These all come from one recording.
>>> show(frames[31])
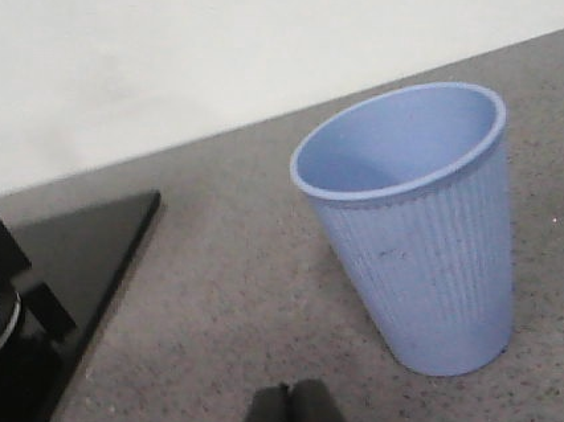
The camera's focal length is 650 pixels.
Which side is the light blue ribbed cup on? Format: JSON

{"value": "right"}

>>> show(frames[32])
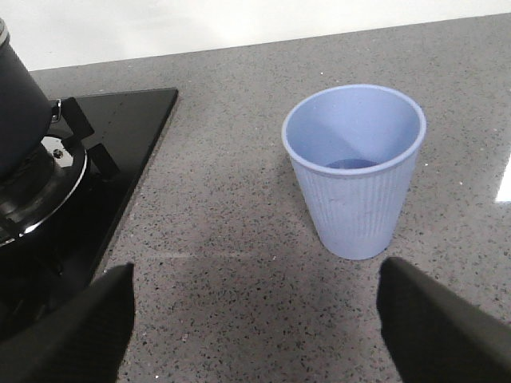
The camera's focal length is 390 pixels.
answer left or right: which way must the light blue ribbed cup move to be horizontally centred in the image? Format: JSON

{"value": "left"}

